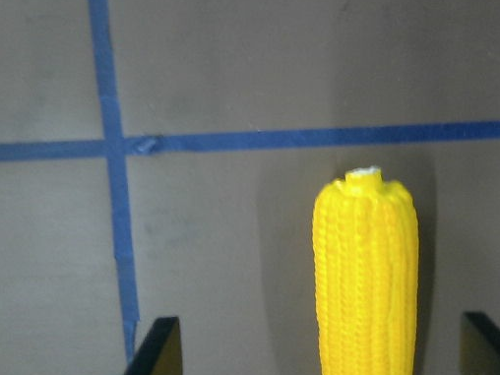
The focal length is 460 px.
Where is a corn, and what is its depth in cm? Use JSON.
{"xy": [365, 243], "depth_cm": 20.5}
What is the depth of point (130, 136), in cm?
24.0
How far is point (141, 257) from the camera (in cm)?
25.2
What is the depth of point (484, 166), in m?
0.245
